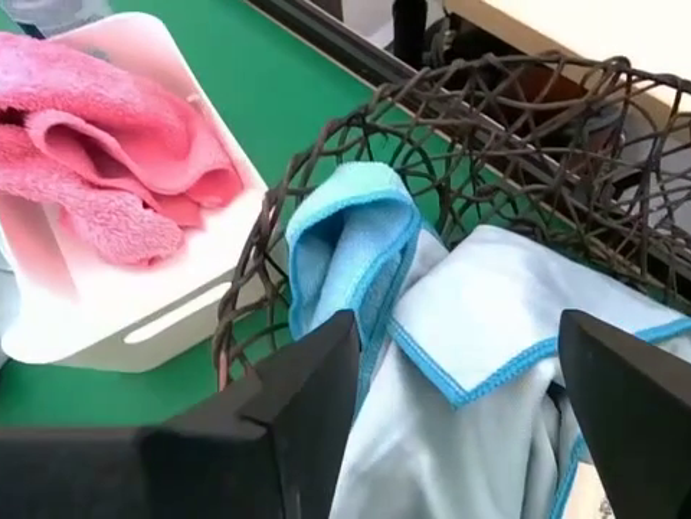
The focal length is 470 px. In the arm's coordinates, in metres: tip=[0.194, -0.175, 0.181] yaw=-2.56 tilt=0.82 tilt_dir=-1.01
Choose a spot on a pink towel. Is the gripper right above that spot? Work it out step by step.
Pink towel: at (78, 137)
Where the gripper would land: (434, 400)
Error right in the image: about -0.198 m
Error up in the image: about 0.142 m
Image right, in the arm's axes = (cos(yaw), sin(yaw)) = (cos(-2.56), sin(-2.56)) = (-0.836, -0.549)
Image up, in the arm's axes = (-sin(yaw), cos(yaw)) = (0.549, -0.836)
Move = error right * image right + error up * image up = -0.198 * (-0.836, -0.549) + 0.142 * (0.549, -0.836) = (0.243, -0.010) m
New position = tip + move = (0.194, -0.175) + (0.243, -0.010) = (0.437, -0.185) m
Length of the move = sqrt(0.243^2 + (-0.010)^2) = 0.243 m
Lined up (within 0.02 m)? 0.243 >= 0.02, so no
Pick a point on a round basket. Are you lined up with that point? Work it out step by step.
Round basket: at (670, 193)
Where the gripper would land: (434, 400)
Error right in the image: about 0.155 m
Error up in the image: about 0.136 m
Image right, in the arm's axes = (cos(yaw), sin(yaw)) = (cos(-2.56), sin(-2.56)) = (-0.836, -0.549)
Image up, in the arm's axes = (-sin(yaw), cos(yaw)) = (0.549, -0.836)
Move = error right * image right + error up * image up = 0.155 * (-0.836, -0.549) + 0.136 * (0.549, -0.836) = (-0.055, -0.199) m
New position = tip + move = (0.194, -0.175) + (-0.055, -0.199) = (0.139, -0.374) m
Length of the move = sqrt((-0.055)^2 + (-0.199)^2) = 0.206 m
Lined up (within 0.02 m)? 0.206 >= 0.02, so no
